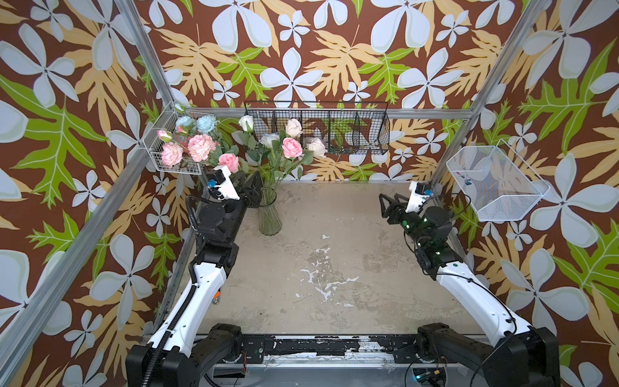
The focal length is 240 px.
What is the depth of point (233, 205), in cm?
60.5
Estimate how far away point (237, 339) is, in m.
0.664
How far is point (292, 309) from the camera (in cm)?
84.4
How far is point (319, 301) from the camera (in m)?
0.859
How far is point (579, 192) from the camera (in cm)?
57.9
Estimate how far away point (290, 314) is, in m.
0.832
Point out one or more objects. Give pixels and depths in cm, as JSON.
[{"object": "white mesh basket", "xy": [498, 186], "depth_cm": 83.4}, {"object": "bluish white rose", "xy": [266, 139], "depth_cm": 81.7}, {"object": "black mounting rail", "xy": [248, 348], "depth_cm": 75.4}]
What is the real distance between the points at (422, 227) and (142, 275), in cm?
87.0
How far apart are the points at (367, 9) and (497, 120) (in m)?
0.596
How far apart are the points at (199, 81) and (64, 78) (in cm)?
41.5
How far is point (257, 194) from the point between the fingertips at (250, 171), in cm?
7.6
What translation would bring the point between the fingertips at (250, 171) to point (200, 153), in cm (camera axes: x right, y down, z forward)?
-12.2, -4.1, -4.6
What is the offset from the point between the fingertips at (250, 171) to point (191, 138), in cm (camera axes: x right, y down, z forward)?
-15.3, -8.7, -3.0
